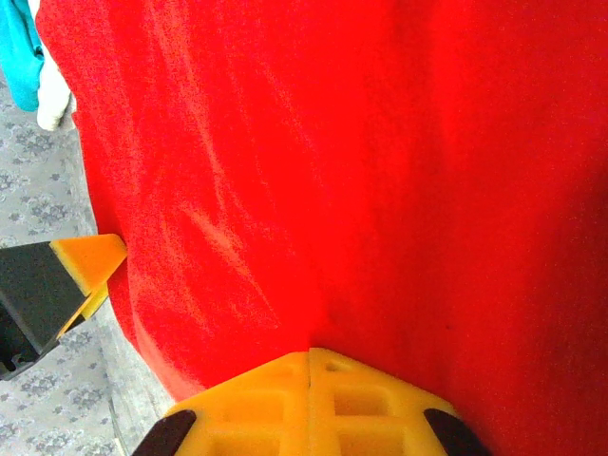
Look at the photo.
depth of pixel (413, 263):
0.073 m
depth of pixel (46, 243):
0.195 m
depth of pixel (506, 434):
0.063 m
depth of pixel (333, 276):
0.086 m
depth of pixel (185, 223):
0.130 m
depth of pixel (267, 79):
0.087 m
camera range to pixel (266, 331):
0.104 m
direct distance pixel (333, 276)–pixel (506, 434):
0.043 m
